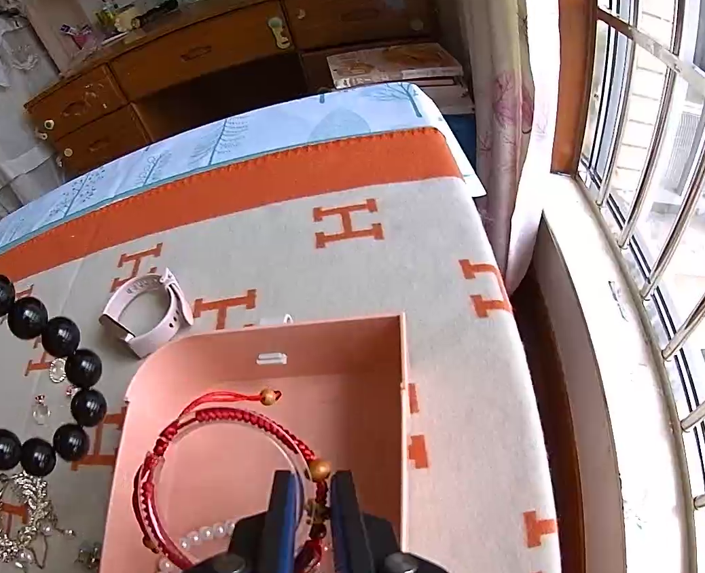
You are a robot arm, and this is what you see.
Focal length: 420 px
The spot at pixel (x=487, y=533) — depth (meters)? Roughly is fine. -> 0.15
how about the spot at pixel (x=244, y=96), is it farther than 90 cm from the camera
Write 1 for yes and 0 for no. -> 1
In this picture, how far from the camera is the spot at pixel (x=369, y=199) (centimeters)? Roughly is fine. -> 31
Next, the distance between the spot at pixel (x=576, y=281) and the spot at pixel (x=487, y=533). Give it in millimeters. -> 627
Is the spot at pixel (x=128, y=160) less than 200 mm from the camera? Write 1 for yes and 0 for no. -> 0
